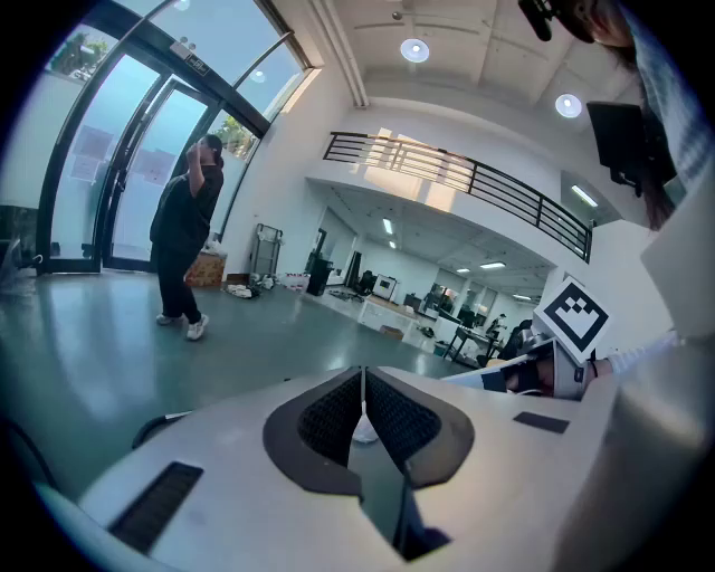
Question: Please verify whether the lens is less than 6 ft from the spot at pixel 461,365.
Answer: No.

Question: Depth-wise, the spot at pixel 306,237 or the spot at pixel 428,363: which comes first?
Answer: The spot at pixel 428,363.

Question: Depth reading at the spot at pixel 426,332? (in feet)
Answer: 16.2 ft.

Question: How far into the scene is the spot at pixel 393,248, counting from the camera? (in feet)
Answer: 21.7 ft.

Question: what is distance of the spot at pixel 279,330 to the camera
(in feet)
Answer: 5.8 ft.

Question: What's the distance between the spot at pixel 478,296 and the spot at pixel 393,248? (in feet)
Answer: 13.1 ft.

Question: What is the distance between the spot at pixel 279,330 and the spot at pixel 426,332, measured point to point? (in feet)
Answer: 14.5 ft.

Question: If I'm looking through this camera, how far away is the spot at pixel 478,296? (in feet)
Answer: 19.7 ft.

